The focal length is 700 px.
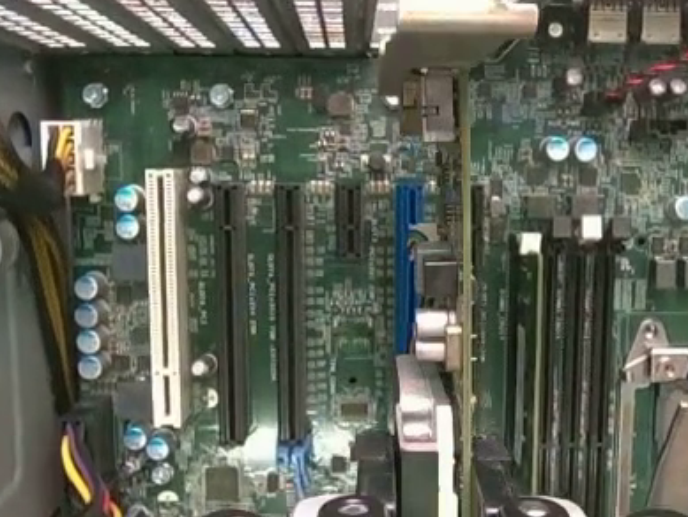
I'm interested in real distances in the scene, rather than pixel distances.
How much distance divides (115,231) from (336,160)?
0.253ft

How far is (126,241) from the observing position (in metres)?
0.241

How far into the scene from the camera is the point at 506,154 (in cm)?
23.9

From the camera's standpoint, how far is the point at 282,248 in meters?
0.234

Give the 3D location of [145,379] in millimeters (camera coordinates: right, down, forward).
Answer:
(-69, 42, 250)

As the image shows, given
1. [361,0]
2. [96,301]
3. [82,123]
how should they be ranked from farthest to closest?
[96,301] > [82,123] > [361,0]

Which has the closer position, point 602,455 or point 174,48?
point 174,48

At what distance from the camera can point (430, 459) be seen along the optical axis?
135mm

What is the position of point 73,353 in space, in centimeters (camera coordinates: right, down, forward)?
(-9.2, 3.2, 24.5)

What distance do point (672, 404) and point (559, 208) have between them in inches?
3.30

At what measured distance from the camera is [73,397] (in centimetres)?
24.6

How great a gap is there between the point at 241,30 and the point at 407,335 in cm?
11.2

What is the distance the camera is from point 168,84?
0.784 feet

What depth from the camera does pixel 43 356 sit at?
9.44 inches

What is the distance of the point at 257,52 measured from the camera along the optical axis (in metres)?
0.232

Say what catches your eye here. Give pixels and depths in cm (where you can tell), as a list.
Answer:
- gpu [446, 342]
- motherboard [312, 165]: 24.1 cm

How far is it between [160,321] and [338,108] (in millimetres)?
92

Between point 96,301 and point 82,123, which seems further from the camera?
point 96,301
